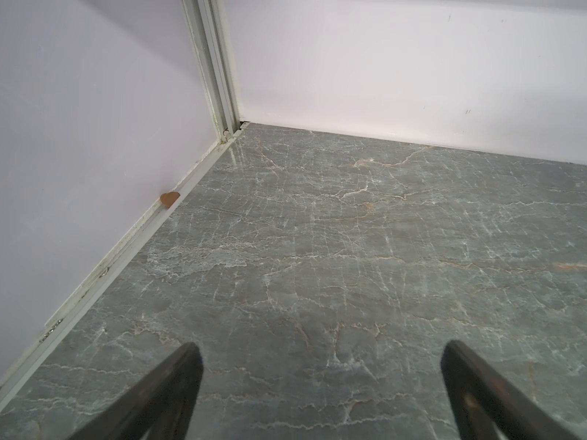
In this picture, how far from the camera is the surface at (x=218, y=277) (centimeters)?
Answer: 23.1
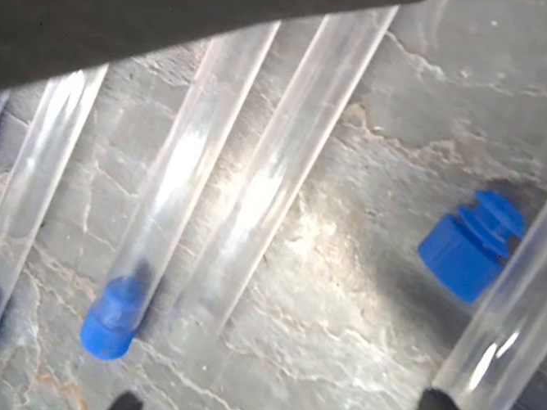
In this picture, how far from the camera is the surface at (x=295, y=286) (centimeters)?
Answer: 15.2
